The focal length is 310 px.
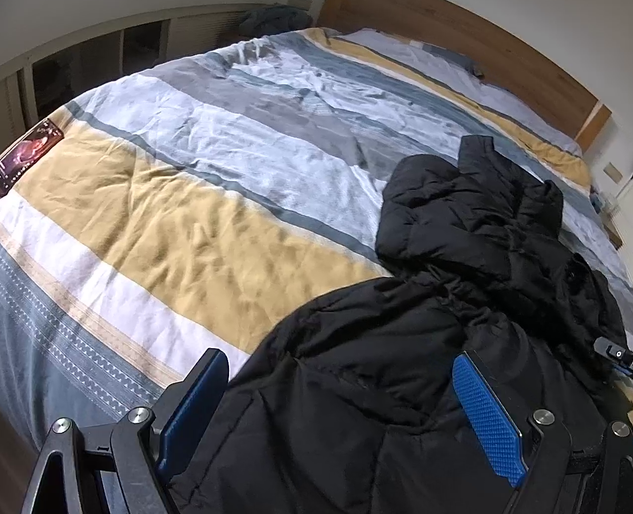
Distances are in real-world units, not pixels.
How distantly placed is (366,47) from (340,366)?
60.76 inches

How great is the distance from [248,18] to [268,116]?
1.42m

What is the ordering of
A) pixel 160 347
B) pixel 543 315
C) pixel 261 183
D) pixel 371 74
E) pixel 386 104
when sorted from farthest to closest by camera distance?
pixel 371 74 > pixel 386 104 > pixel 261 183 > pixel 543 315 > pixel 160 347

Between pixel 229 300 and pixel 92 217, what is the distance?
0.21m

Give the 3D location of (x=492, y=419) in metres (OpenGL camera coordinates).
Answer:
(0.051, -0.048, -0.069)

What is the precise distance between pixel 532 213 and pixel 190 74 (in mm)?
814

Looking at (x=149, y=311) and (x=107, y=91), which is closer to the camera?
(x=149, y=311)

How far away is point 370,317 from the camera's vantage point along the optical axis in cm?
26.1

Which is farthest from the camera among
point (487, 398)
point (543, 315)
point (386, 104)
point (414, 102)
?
point (414, 102)

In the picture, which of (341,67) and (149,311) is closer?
(149,311)

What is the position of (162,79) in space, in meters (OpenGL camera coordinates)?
(-0.344, 0.387, -0.527)

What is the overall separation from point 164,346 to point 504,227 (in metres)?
0.42

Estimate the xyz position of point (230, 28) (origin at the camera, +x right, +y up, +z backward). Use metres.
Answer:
(-0.549, 1.377, -1.416)

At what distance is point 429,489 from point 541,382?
6.92 inches

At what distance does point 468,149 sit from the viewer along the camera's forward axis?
0.59m

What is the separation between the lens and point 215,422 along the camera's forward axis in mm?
183

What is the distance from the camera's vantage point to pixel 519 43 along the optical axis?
1.12m

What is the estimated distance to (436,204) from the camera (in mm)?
371

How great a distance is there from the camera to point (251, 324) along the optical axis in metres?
0.28

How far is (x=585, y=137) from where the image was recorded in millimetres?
1215

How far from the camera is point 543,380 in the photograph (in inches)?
9.47

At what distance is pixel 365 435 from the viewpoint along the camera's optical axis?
18.7cm

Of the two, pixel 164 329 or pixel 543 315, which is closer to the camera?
pixel 164 329
